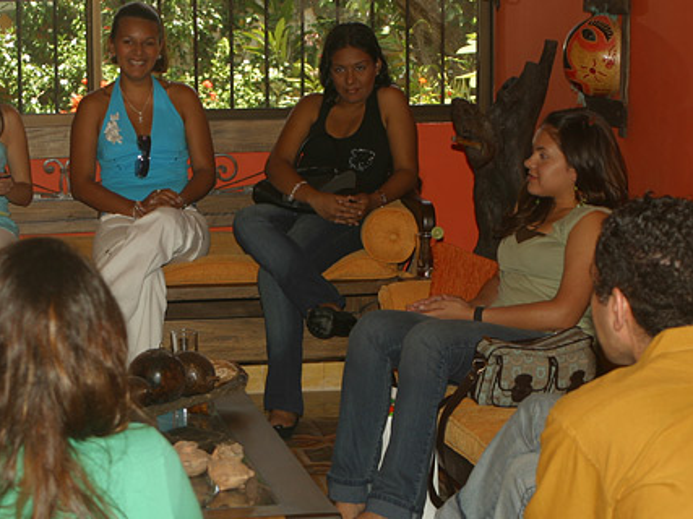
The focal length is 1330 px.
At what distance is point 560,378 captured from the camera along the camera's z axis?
311cm

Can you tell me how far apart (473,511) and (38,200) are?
3001mm

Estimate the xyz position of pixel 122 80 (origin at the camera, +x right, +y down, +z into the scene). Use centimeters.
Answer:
(-79, -64, 467)

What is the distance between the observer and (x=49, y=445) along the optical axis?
1.45 metres

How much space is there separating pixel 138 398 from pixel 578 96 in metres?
2.52

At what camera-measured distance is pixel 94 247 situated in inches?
177

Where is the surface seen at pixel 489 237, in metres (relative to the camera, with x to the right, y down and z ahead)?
(0.48, -0.07, 4.56)

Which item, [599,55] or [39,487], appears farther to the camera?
[599,55]

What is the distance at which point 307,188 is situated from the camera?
4469mm

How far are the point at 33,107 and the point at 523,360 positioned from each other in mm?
2856

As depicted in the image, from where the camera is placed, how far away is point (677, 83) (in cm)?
419

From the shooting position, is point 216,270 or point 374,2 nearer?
point 216,270

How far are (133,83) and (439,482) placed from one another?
1.99m

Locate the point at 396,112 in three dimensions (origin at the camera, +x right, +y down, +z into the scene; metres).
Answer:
(0.17, -0.50, 4.54)

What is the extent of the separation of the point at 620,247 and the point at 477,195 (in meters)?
2.75

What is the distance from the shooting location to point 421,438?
3223mm

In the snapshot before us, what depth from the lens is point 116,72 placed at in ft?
17.5

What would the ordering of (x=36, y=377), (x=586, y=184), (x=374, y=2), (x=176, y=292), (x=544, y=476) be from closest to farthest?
1. (x=36, y=377)
2. (x=544, y=476)
3. (x=586, y=184)
4. (x=176, y=292)
5. (x=374, y=2)

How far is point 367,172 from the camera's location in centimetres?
455

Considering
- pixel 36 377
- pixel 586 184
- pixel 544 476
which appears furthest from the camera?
pixel 586 184

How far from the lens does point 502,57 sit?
218 inches

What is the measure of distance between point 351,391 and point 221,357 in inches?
54.1

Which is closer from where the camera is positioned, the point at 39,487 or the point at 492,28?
the point at 39,487
